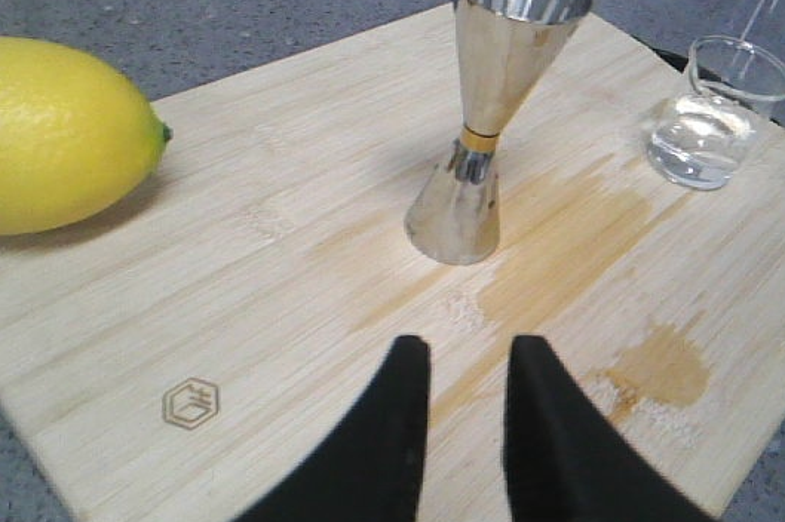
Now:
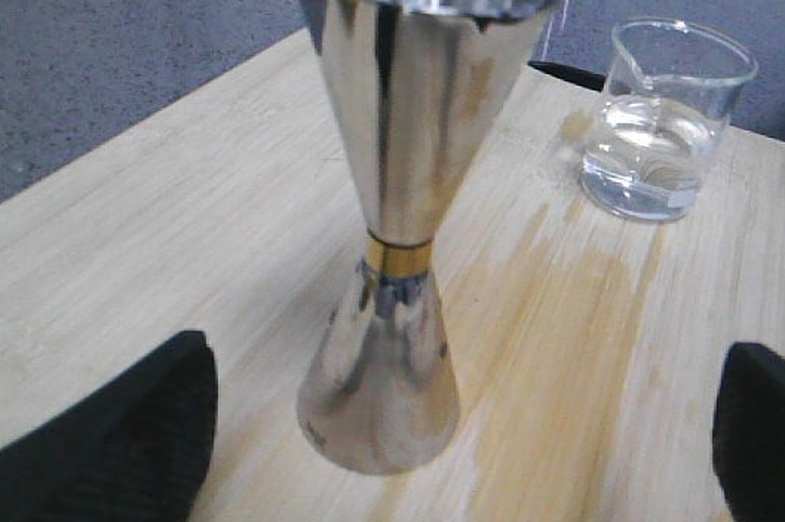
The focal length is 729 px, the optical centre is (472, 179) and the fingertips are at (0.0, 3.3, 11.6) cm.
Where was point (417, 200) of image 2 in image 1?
[489, 109]
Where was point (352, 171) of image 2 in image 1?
[461, 87]
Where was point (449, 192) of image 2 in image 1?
[510, 109]
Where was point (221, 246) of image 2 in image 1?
[392, 119]
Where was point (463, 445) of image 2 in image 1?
[490, 264]
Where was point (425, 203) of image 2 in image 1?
[494, 112]
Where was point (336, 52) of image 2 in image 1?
[462, 22]
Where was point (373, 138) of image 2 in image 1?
[473, 71]
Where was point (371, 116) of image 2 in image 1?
[474, 59]
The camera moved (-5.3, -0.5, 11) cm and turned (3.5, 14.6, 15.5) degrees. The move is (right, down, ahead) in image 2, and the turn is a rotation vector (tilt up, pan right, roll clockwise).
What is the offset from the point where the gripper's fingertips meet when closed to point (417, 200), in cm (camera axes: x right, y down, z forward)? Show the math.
Match in image 1: (489, 109)
Lens distortion: small
Corrected for the turn = (489, 109) rotated by (-3.5, -14.6, -15.5) degrees = (289, 176)
Parallax in x = 289 − 417 = -128 px
Pixels from centre = 289 − 472 = -183 px
Depth = (focal length × move right − pixels from centre × move ahead) ÷ parallax = (729 × (-5.3) − (-183) × 11) ÷ (-128) = (-3863.7 − (-2013)) ÷ (-128) = -1850.7 ÷ (-128) = 14.5 cm
Right of the camera = (x − centre x) × depth ÷ focal length = (417 − 472) × 14.5 ÷ 729 = -1.1 cm
Down from the camera = (y − centre y) × depth ÷ focal length = (200 − 179) × 14.5 ÷ 729 = 0.4 cm
From the fingertips = (right, down, depth) − fingertips = (-1.1, 0.4, 14.5) − (0.0, 3.3, 11.6) = (-1.1, -2.9, 2.9) cm
Between the fingers? no
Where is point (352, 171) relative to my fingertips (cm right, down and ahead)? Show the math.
Match in image 1: (461, 87)
Lens distortion: small
Corrected for the turn = (461, 87) rotated by (-3.5, -14.6, -15.5) degrees = (254, 161)
Parallax in x = 254 − 352 = -98 px
Pixels from centre = 254 − 472 = -218 px
Depth = (focal length × move right − pixels from centre × move ahead) ÷ parallax = (729 × (-5.3) − (-218) × 11) ÷ (-98) = (-3863.7 − (-2398)) ÷ (-98) = -1465.7 ÷ (-98) = 15.0 cm
Right of the camera = (x − centre x) × depth ÷ focal length = (352 − 472) × 15.0 ÷ 729 = -2.5 cm
Down from the camera = (y − centre y) × depth ÷ focal length = (171 − 179) × 15.0 ÷ 729 = -0.2 cm
From the fingertips = (right, down, depth) − fingertips = (-2.5, -0.2, 15.0) − (0.0, 3.3, 11.6) = (-2.5, -3.5, 3.4) cm
Between the fingers? no
